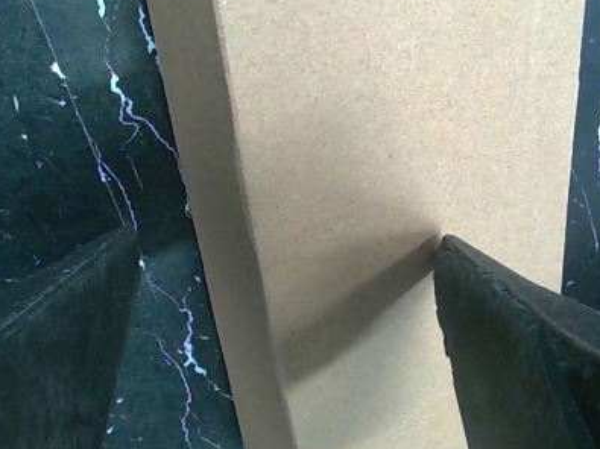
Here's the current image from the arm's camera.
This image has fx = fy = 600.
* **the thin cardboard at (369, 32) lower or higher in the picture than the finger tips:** higher
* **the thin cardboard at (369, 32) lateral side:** right
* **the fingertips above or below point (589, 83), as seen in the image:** below
